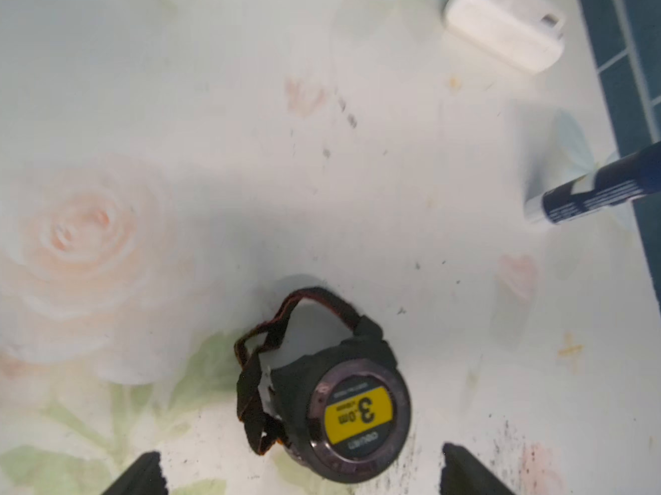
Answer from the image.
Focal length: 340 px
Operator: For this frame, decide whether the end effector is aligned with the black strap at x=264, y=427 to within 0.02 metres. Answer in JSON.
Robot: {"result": false}
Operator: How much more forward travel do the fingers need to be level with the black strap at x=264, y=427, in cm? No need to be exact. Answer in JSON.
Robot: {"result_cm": 5}
